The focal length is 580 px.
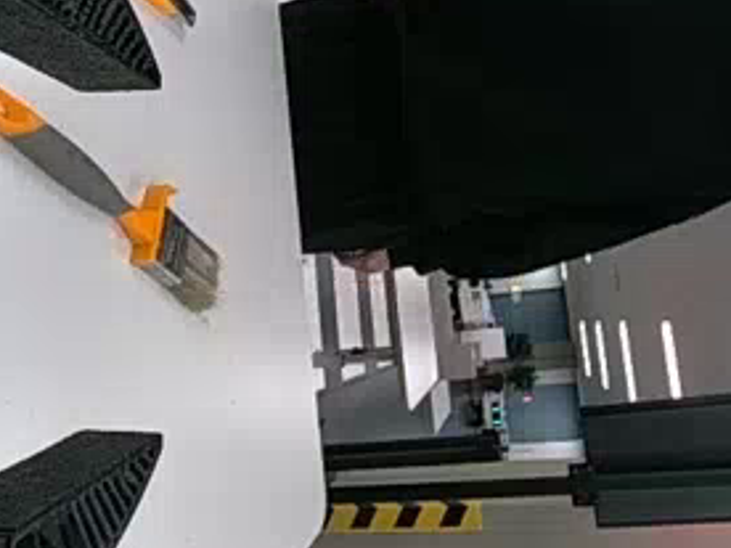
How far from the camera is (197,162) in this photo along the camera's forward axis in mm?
487

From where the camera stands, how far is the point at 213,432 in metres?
0.461

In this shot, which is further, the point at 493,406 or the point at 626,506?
the point at 493,406

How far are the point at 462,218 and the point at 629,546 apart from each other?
1.958 meters

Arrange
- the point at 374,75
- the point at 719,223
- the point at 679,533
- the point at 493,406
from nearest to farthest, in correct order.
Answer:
the point at 374,75 < the point at 679,533 < the point at 719,223 < the point at 493,406

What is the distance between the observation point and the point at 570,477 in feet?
5.138

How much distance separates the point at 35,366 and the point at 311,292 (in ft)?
9.116

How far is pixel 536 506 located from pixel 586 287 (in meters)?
9.696

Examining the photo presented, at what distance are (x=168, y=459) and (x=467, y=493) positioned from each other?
1.387 m

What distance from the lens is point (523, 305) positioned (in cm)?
1336.8

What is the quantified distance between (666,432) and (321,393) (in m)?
1.807

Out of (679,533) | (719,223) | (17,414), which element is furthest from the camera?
(719,223)

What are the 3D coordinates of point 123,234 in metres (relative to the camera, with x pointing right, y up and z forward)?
(-0.158, 0.026, 0.377)

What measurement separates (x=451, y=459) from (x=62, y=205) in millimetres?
2269

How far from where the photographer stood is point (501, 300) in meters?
13.473

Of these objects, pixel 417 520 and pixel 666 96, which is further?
pixel 417 520

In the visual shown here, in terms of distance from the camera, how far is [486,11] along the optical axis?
756 mm

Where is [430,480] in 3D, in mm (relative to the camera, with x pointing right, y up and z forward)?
(282, -898, 2520)

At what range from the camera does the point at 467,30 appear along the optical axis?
0.764 m

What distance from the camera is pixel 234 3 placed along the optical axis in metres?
0.599

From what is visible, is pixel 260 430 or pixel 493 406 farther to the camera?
pixel 493 406

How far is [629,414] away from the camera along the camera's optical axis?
1.657 metres

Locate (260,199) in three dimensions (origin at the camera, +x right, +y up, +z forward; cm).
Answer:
(-11.1, 7.9, 61.1)
